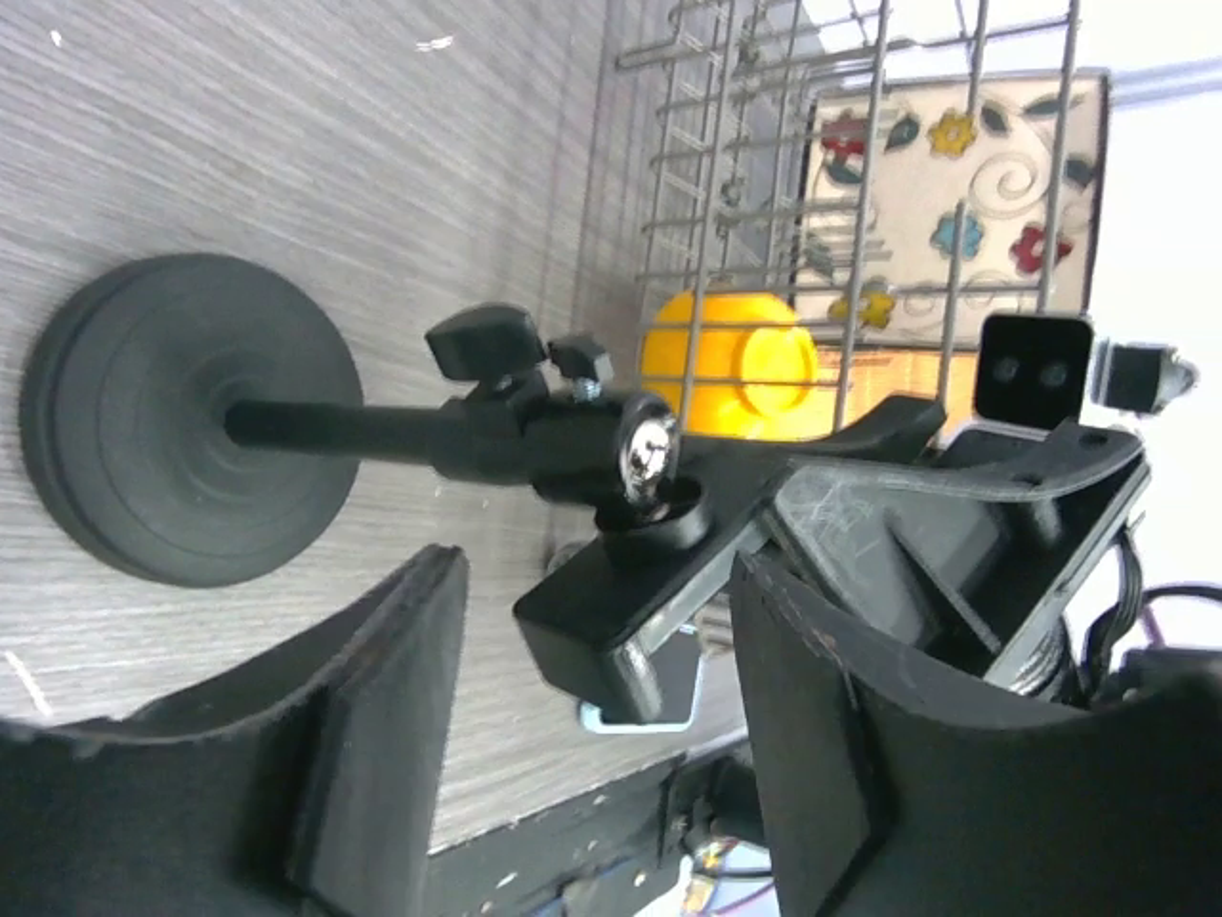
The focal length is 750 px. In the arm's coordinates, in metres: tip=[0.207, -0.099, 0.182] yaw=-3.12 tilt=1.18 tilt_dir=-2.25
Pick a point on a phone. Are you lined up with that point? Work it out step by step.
Phone: at (676, 660)
Going straight down, the gripper lands at: (172, 494)
Gap right in the picture ≈ 0.358 m
Gap up in the picture ≈ -0.166 m
Picture right, in the arm's axes = (cos(yaw), sin(yaw)) = (cos(-3.12), sin(-3.12)) = (-1.000, -0.022)
Picture up, in the arm's axes = (-sin(yaw), cos(yaw)) = (0.022, -1.000)
Move = gap right * picture right + gap up * picture up = 0.358 * (-1.000, -0.022) + (-0.166) * (0.022, -1.000) = (-0.362, 0.158) m
Target = tip + move = (0.207, -0.099) + (-0.362, 0.158) = (-0.155, 0.059) m
Distance to move = sqrt((-0.362)^2 + 0.158^2) = 0.395 m
Lined up (within 0.02 m)? 0.395 >= 0.02, so no
